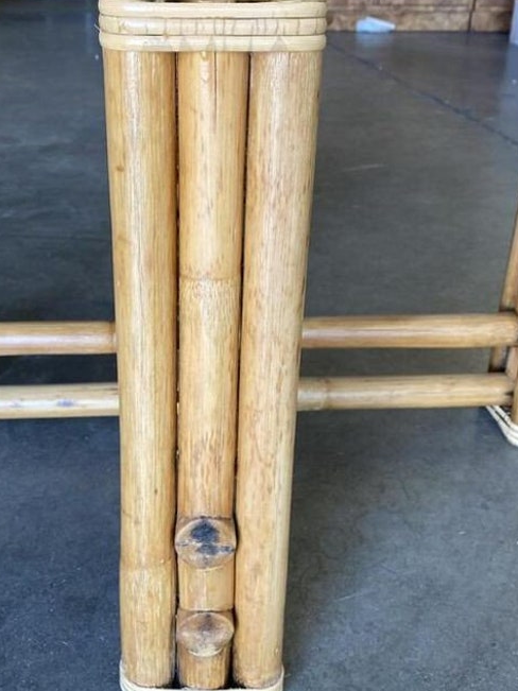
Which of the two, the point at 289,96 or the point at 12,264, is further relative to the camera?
the point at 12,264

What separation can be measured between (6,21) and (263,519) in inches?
224

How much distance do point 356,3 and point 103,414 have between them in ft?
15.8

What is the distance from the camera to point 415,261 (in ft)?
6.91

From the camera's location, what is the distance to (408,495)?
1.29 metres

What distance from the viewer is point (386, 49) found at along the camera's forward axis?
500 centimetres

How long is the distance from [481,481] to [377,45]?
4.25 metres

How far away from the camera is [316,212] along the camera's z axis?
2393mm

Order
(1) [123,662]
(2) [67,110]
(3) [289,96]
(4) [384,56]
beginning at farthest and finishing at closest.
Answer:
1. (4) [384,56]
2. (2) [67,110]
3. (1) [123,662]
4. (3) [289,96]

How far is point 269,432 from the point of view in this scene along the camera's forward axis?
82cm

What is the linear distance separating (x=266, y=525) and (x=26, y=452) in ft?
1.94

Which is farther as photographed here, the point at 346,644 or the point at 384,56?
the point at 384,56

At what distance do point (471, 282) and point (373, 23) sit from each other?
408 centimetres

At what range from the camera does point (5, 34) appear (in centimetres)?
520

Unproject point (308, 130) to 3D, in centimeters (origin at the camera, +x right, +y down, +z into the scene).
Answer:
(4, -17, 73)

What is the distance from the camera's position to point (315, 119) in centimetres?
74

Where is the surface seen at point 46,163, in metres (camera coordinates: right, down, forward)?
(-0.65, -0.55, 2.76)

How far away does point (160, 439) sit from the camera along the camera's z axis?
2.70 feet

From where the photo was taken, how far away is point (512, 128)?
11.1 feet

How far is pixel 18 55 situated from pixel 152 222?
4.14 metres

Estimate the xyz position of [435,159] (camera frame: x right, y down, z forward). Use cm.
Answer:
(56, -59, 297)

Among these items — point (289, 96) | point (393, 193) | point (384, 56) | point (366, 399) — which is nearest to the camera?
point (289, 96)

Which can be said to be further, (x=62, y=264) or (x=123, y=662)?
(x=62, y=264)
